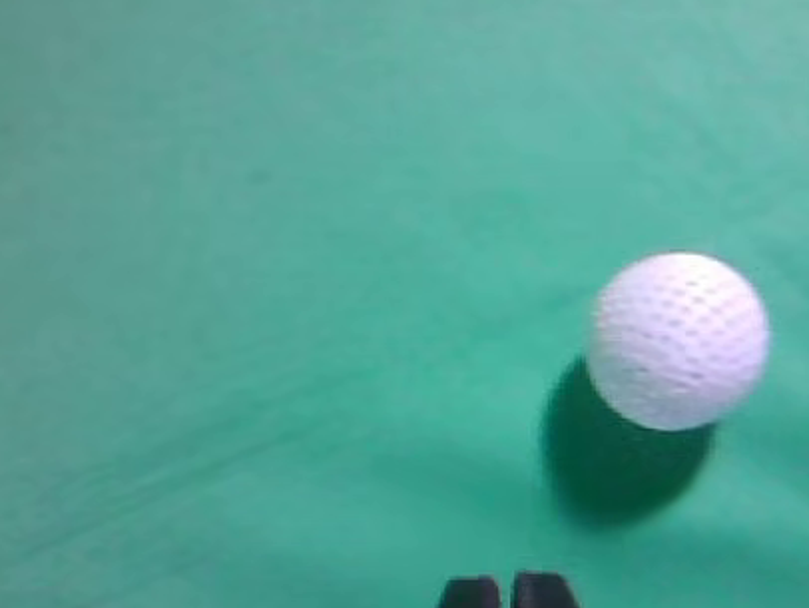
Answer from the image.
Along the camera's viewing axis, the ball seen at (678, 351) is 0.20 m out.
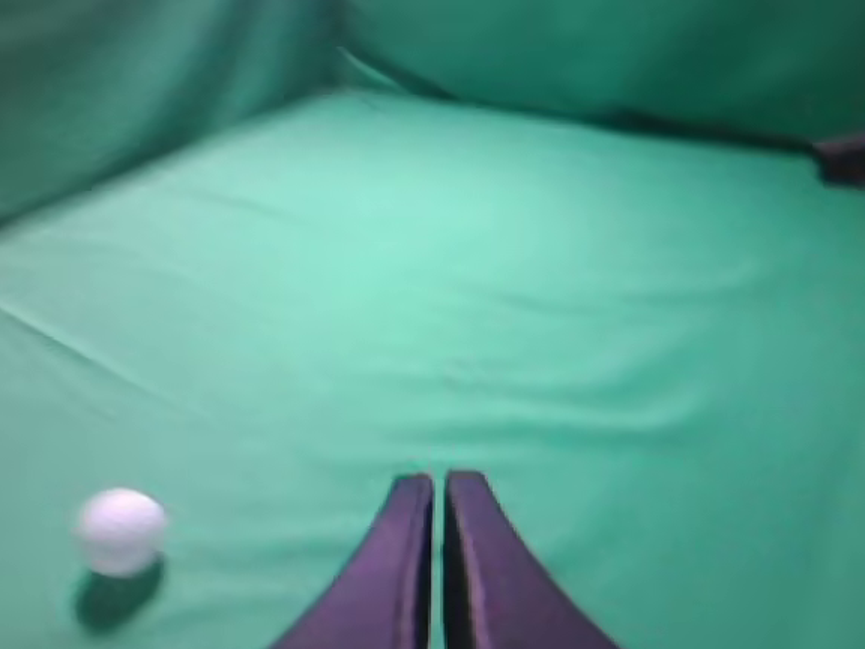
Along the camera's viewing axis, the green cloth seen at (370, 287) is 0.56 m out.
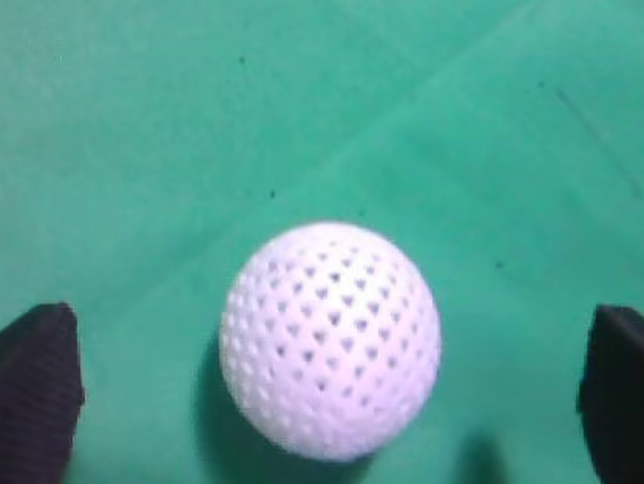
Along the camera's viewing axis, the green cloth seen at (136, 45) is 0.16 m out.
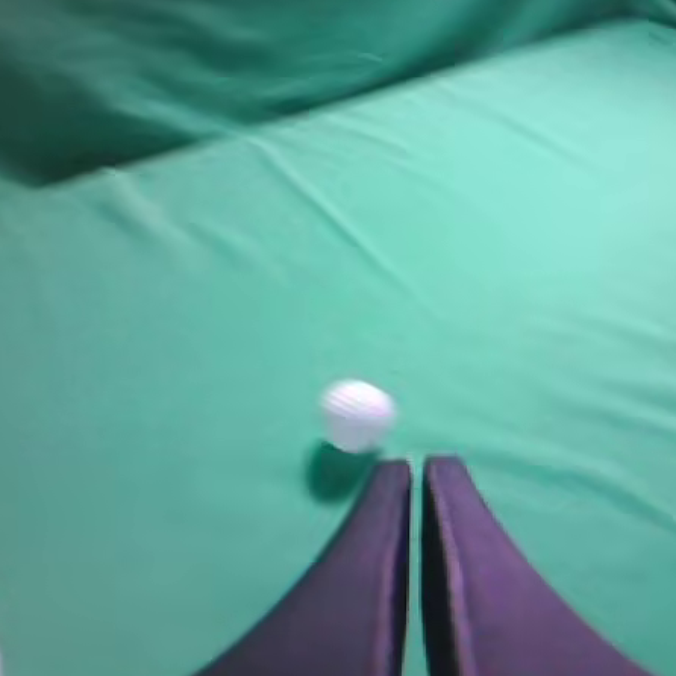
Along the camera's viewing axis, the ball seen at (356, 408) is 0.40 m out.
